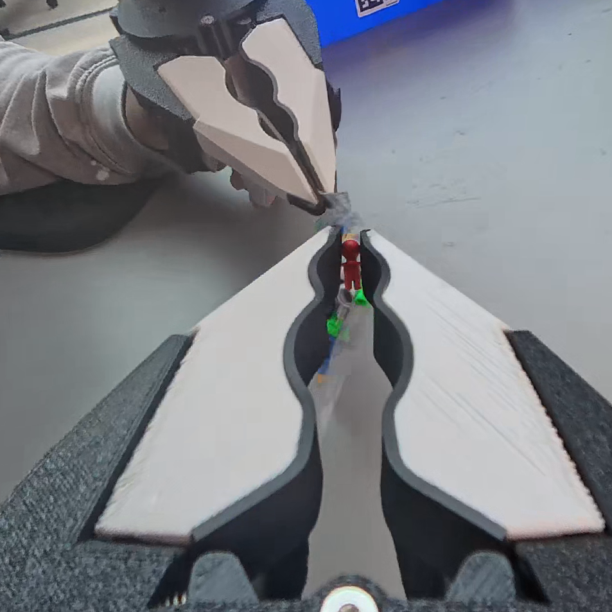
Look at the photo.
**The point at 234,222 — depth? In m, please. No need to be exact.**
0.35 metres from the camera.

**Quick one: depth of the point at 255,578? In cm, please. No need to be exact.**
It's roughly 8 centimetres from the lens.

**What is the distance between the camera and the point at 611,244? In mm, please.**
246 millimetres, roughly.

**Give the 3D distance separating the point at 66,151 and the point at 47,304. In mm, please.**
About 107 millimetres apart.

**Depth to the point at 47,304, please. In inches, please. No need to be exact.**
Roughly 14 inches from the viewpoint.

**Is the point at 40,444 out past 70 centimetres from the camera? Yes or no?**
no

